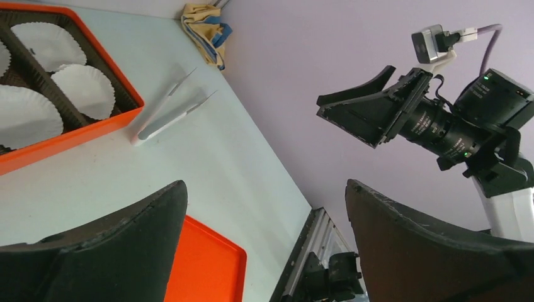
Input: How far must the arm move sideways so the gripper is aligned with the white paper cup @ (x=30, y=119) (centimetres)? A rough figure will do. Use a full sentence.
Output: I need to move sideways to line up with the white paper cup @ (x=30, y=119), and the move is 32 centimetres left.
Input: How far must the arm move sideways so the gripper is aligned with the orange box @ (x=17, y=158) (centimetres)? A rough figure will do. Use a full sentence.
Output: I need to move sideways to line up with the orange box @ (x=17, y=158), and the move is 29 centimetres left.
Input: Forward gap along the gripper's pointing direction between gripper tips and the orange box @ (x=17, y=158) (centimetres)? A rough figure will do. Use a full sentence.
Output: Moving straight along its axis, the tool tip reaches the level of the orange box @ (x=17, y=158) after 11 centimetres.
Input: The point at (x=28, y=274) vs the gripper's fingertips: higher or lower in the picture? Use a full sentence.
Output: The point at (x=28, y=274) is lower in the picture.
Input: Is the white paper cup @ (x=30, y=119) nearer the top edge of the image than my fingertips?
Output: Yes.
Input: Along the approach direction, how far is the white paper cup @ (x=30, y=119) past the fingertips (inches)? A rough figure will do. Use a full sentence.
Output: The fingertips would draw level with the white paper cup @ (x=30, y=119) after a forward move of 7 inches.
